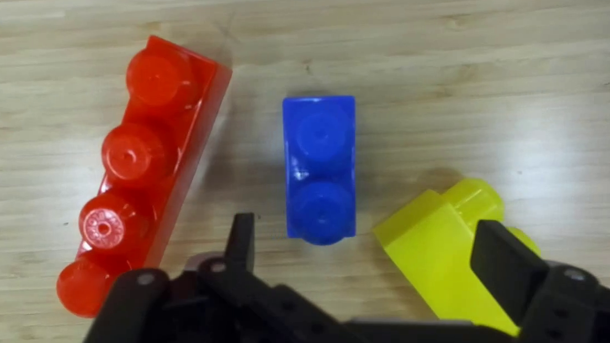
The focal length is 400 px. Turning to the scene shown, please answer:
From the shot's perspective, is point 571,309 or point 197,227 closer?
point 571,309

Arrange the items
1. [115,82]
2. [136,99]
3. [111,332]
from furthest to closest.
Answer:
1. [115,82]
2. [136,99]
3. [111,332]

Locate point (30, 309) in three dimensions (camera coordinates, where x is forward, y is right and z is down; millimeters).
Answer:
(237, -165, 83)

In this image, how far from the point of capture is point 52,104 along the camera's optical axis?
211mm

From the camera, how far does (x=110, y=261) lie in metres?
0.176

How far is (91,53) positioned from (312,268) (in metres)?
0.165

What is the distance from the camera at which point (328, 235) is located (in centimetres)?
16.1

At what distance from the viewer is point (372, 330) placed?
0.093m

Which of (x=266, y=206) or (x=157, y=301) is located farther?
(x=266, y=206)

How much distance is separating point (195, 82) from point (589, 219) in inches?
8.62

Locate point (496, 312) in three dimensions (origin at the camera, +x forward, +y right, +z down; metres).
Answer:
(0.200, 0.094, 0.069)

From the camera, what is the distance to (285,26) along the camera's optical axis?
20.4 cm

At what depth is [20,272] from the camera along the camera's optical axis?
0.232m

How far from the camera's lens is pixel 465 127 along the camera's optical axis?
0.709 feet

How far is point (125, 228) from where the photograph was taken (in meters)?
0.167

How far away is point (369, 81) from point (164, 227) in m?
0.126

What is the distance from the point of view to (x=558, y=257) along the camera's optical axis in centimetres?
23.1

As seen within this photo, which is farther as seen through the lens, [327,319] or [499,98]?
[499,98]

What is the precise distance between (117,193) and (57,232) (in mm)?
85

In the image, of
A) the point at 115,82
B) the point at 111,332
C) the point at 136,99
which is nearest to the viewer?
the point at 111,332

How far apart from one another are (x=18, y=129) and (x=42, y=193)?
36 mm

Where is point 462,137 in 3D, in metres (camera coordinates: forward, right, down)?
(0.217, 0.083, -0.018)

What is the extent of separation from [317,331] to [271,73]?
0.499ft
